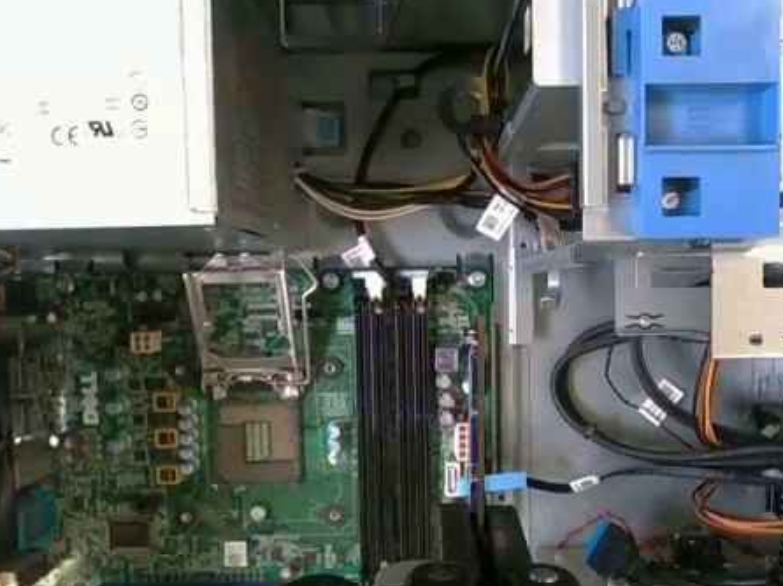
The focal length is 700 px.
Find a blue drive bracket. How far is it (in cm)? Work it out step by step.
Location: (696, 44)
Edges: (629, 86), (778, 86)
Size in the image = 778 - 629 = 149 px
True size ~ 4.1 cm
Depth = focal length * true size / size in the image = 700 * 4.1 / 149 = 19.3 cm
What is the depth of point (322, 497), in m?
0.352
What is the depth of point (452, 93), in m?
0.348
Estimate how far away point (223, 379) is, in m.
0.342
